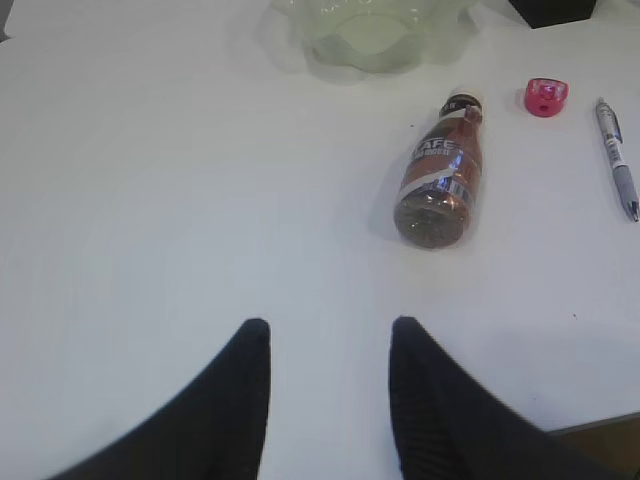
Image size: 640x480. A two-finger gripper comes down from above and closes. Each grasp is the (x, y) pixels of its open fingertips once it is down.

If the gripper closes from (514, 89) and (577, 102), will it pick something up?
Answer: Yes

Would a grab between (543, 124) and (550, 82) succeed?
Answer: Yes

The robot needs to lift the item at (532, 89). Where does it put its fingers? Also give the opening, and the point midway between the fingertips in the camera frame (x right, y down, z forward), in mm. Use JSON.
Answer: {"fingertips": [[512, 95], [575, 109]], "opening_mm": 59, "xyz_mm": [218, -119, 487]}

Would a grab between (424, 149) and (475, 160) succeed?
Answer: No

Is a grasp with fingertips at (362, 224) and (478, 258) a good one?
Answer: No

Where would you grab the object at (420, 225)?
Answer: [[406, 147], [493, 163]]

